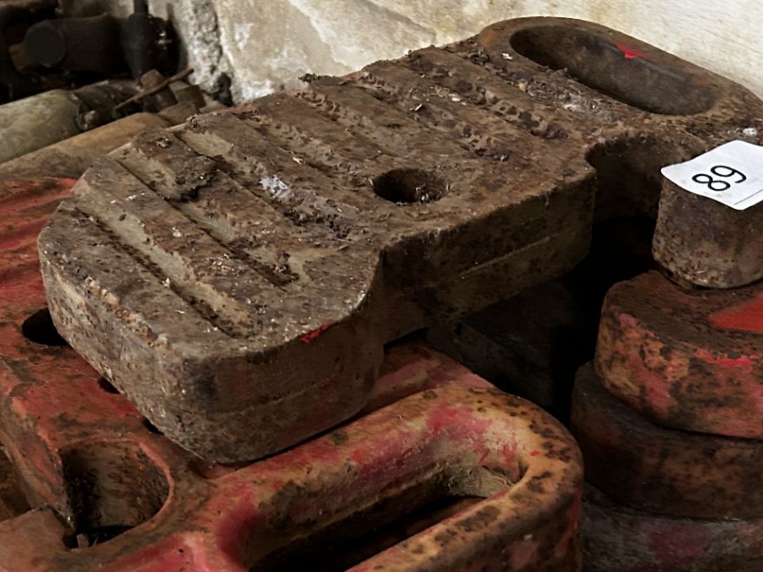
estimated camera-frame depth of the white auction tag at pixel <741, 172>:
32.3 inches.
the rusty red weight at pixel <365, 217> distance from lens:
30.8 inches.
